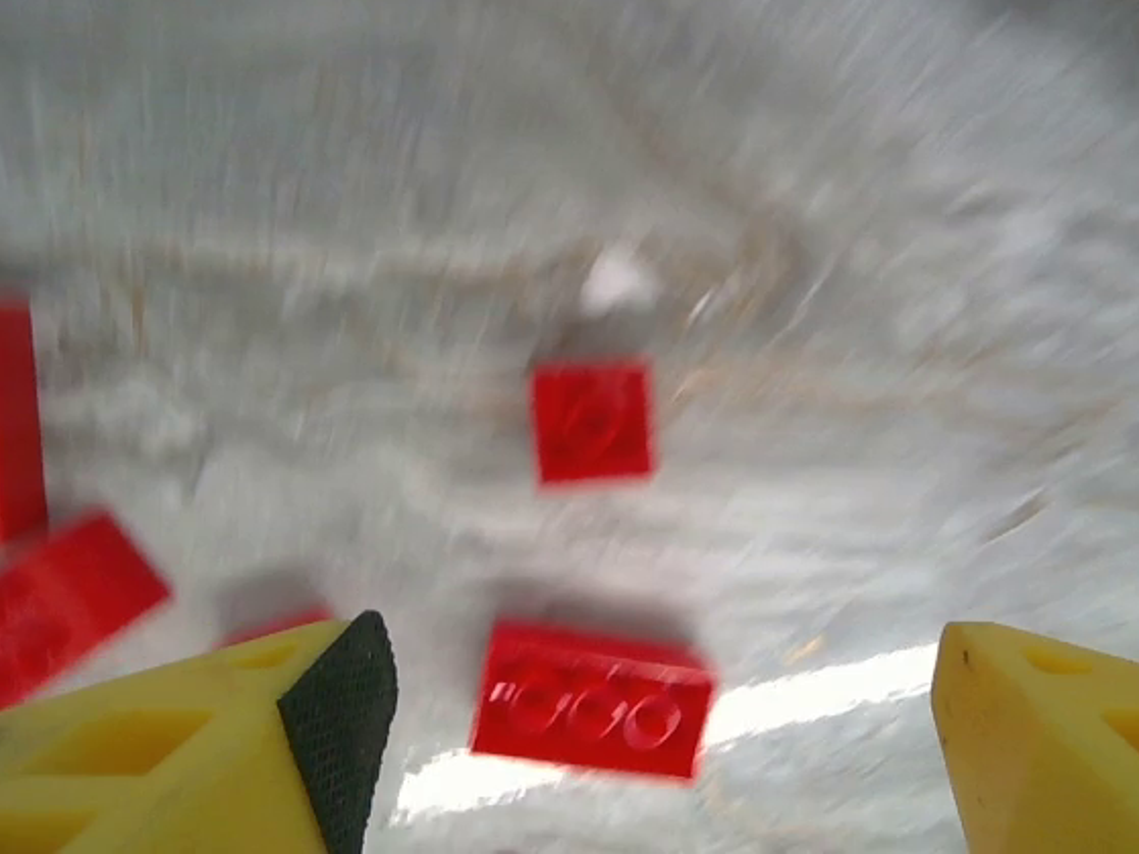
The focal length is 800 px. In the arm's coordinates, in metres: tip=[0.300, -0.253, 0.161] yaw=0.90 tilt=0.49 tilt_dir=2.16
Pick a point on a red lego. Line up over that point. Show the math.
Red lego: at (569, 700)
Spot straight below the gripper: (577, 496)
Offset right in the image: about -0.004 m
Offset up in the image: about -0.052 m
Image right, in the arm's axes = (cos(yaw), sin(yaw)) = (cos(0.90), sin(0.90)) = (0.622, 0.783)
Image up, in the arm's axes = (-sin(yaw), cos(yaw)) = (-0.783, 0.622)
Move = offset right * image right + offset up * image up = -0.004 * (0.622, 0.783) + (-0.052) * (-0.783, 0.622) = (0.038, -0.035) m
Target = tip + move = (0.300, -0.253) + (0.038, -0.035) = (0.338, -0.288) m
Distance to move = sqrt(0.038^2 + (-0.035)^2) = 0.052 m
Already lined up (within 0.02 m)? 0.052 >= 0.02, so no
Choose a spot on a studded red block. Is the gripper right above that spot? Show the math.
Studded red block: at (86, 583)
Spot straight below the gripper: (577, 496)
Offset right in the image: about -0.127 m
Offset up in the image: about -0.018 m
Image right, in the arm's axes = (cos(yaw), sin(yaw)) = (cos(0.90), sin(0.90)) = (0.622, 0.783)
Image up, in the arm's axes = (-sin(yaw), cos(yaw)) = (-0.783, 0.622)
Move = offset right * image right + offset up * image up = -0.127 * (0.622, 0.783) + (-0.018) * (-0.783, 0.622) = (-0.065, -0.111) m
Target = tip + move = (0.300, -0.253) + (-0.065, -0.111) = (0.235, -0.364) m
Distance to move = sqrt((-0.065)^2 + (-0.111)^2) = 0.129 m
Lined up (within 0.02 m)? 0.129 >= 0.02, so no
